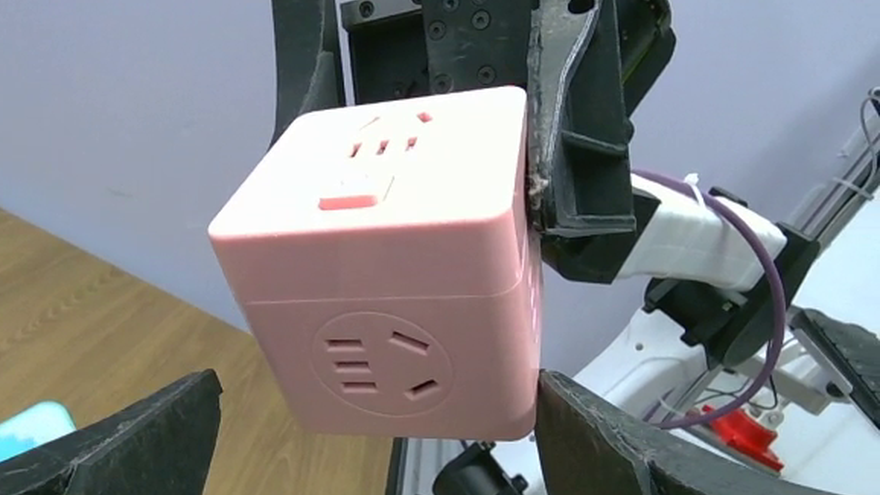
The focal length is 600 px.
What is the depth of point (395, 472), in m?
0.698
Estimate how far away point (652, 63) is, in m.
0.280
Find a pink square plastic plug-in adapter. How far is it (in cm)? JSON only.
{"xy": [378, 245], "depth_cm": 10.5}
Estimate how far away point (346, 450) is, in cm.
69.0
